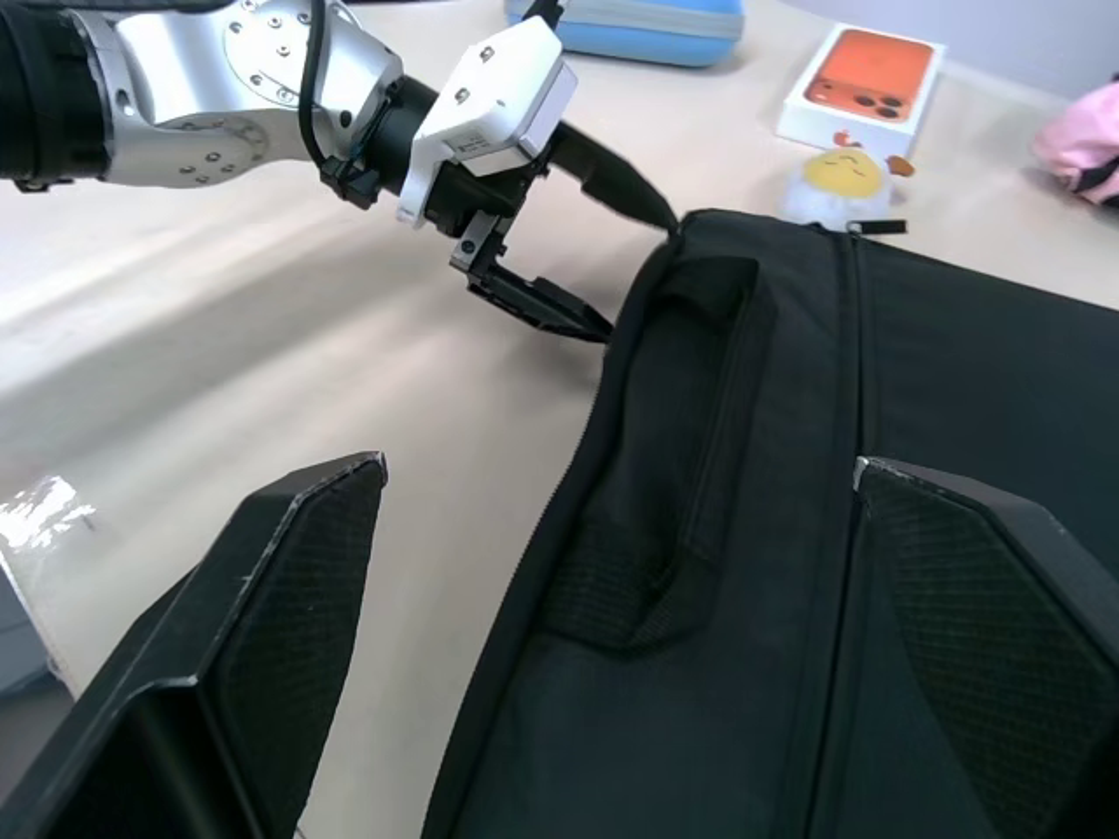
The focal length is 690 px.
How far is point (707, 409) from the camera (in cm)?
25.3
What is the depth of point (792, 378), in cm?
27.9
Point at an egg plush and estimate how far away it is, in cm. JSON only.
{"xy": [845, 184], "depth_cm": 39.0}
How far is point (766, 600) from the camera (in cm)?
21.3
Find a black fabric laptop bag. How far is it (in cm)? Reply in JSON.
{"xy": [771, 628], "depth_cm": 20.7}
